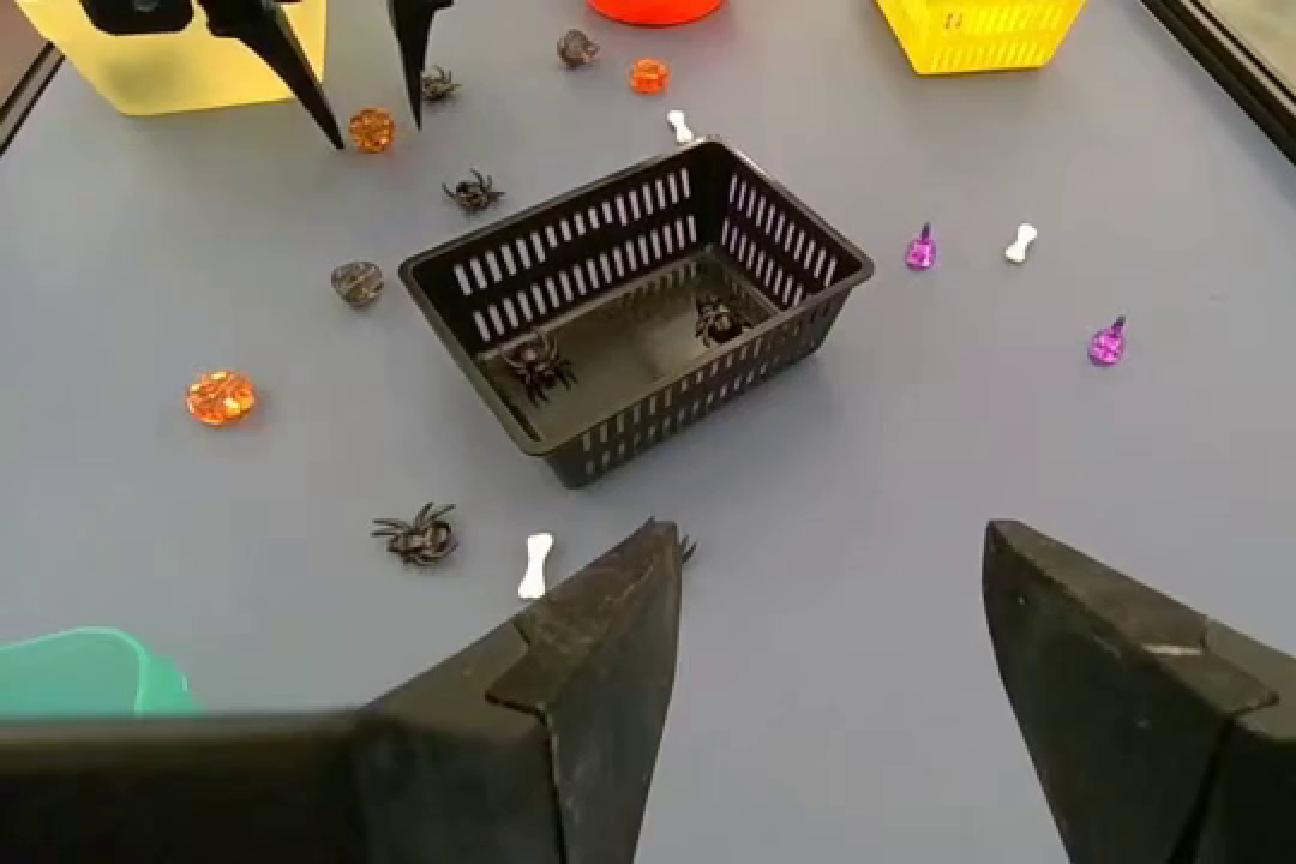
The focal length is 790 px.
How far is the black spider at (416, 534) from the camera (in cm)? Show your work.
Actual span ≈ 2.9 cm
Edges: (378, 537), (452, 532)
Span in pixels = √((452 − 378)² + (537 − 532)²) = 74 px
Distance from the camera = focal length × actual span / span in pixels = 790 × 2.9 / 74 = 31.0 cm
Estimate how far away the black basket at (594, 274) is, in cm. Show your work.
Actual span ≈ 10.9 cm
Edges: (587, 188), (717, 407)
Span in pixels = √((717 − 587)² + (407 − 188)²) = 255 px
Distance from the camera = focal length × actual span / span in pixels = 790 × 10.9 / 255 = 33.8 cm
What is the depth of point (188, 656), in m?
0.26
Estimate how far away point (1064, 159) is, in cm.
44.9
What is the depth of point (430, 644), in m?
0.27
